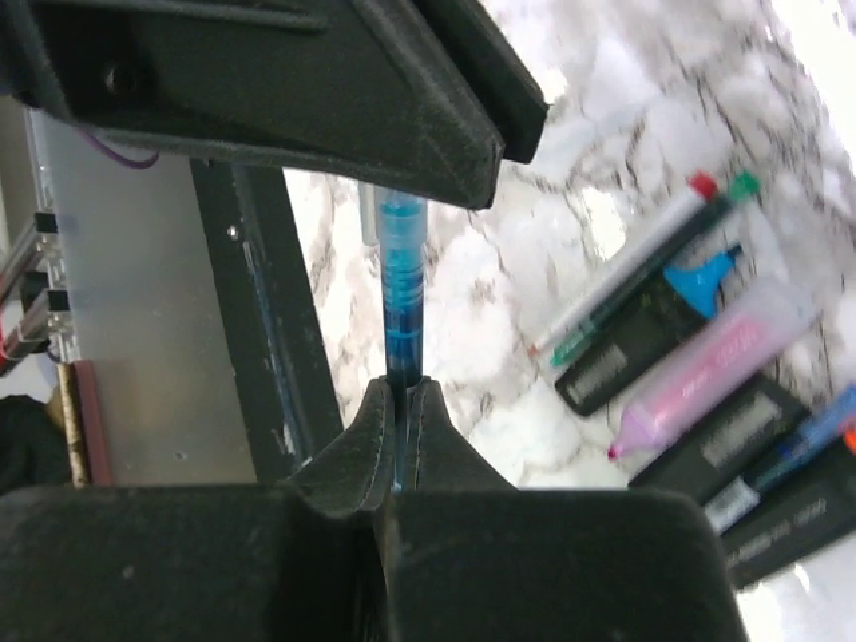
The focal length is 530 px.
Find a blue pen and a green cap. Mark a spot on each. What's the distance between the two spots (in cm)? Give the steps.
Blue pen: at (819, 431), depth ~ 18.4 cm
Green cap: at (744, 186), depth ~ 20.1 cm
Difference in the image plane ~ 9.3 cm
Depth difference = 20.1 - 18.4 = 1.7 cm
Distance = sqrt(difference in the image plane**2 + depth difference**2) = sqrt(9.3**2 + 1.7**2) = 9.5 cm
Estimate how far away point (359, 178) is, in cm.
9.5
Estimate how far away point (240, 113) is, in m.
0.097
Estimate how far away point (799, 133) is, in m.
0.194
